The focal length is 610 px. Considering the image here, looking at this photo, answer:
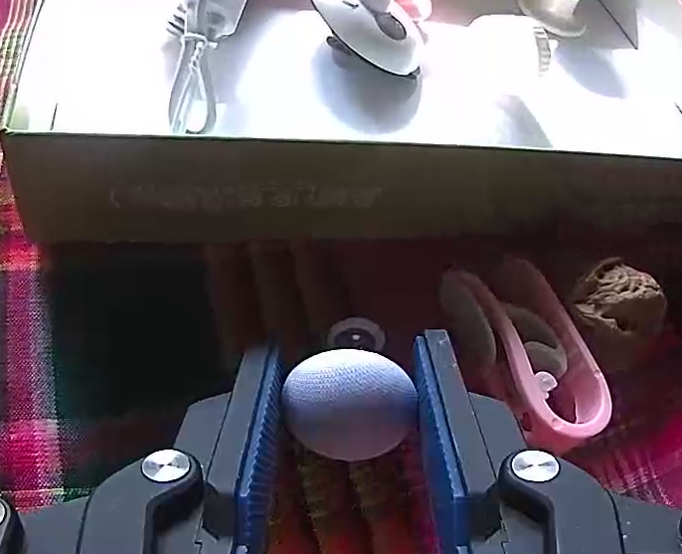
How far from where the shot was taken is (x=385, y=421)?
0.364ft

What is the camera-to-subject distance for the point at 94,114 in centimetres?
15.3

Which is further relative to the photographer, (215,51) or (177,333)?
(215,51)

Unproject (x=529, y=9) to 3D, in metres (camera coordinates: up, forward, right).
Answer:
(0.113, 0.237, 0.082)

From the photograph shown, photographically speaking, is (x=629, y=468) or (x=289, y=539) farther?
(x=629, y=468)

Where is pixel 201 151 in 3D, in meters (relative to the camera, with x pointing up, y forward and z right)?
(0.024, 0.115, -0.027)

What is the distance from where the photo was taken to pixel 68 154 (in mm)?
109

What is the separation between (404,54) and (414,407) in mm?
115

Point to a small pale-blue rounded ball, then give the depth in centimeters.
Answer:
(350,402), 10.9 centimeters

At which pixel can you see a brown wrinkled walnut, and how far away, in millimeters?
(616, 302), 132 millimeters

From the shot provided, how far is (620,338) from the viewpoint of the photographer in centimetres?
13.1

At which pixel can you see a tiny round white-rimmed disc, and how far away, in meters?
[353,334], 0.122 meters

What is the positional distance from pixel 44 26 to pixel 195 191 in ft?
0.20

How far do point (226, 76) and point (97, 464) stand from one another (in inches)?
4.61

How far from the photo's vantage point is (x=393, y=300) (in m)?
0.15

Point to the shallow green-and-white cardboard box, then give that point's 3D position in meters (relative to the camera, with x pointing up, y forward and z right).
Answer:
(399, 195), at (0.018, 0.137, 0.013)

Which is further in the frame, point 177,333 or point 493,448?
point 177,333

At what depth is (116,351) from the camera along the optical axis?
0.412 ft

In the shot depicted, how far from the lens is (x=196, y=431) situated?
0.09 m

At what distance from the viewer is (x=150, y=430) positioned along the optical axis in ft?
0.39

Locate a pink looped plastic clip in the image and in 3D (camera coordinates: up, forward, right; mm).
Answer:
[547,364], at (-21, 132, 46)

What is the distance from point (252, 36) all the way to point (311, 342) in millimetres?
108
